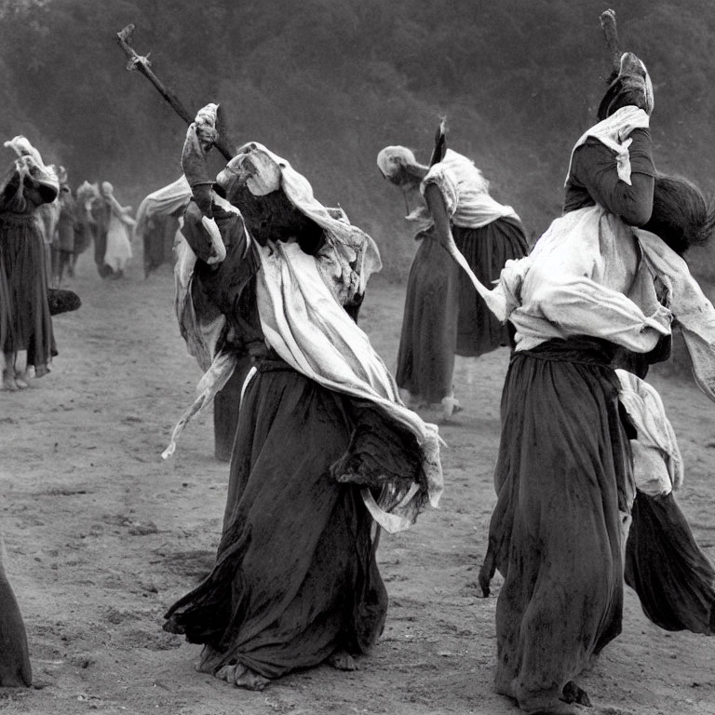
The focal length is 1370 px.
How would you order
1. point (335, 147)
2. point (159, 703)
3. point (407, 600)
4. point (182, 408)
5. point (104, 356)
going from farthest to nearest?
point (335, 147)
point (104, 356)
point (182, 408)
point (407, 600)
point (159, 703)

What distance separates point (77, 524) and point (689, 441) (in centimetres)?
538

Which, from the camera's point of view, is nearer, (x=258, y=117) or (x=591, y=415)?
(x=591, y=415)

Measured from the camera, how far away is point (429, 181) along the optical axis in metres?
6.09

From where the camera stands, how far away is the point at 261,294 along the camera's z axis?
5.07 meters

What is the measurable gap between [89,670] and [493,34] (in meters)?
22.7

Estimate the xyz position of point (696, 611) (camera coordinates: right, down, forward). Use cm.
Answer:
(131, 98, 527)

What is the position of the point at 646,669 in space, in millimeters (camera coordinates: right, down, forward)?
(1118, 1208, 5281)

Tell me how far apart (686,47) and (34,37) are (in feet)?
45.0

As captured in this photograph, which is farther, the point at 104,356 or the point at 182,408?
the point at 104,356

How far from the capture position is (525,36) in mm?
25781

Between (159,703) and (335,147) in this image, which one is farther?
(335,147)

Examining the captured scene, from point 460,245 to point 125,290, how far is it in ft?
37.0

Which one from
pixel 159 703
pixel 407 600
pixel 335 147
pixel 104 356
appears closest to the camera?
pixel 159 703

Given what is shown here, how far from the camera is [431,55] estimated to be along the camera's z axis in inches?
1033

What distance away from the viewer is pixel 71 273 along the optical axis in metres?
22.2

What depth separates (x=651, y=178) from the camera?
15.4ft

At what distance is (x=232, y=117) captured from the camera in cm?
2653

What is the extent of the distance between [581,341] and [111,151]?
24.7 metres

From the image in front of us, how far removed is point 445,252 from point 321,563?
19.1 ft

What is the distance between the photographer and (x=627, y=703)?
191 inches

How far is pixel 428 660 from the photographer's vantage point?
206 inches

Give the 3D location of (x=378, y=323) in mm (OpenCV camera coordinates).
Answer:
(263, -426, 17141)
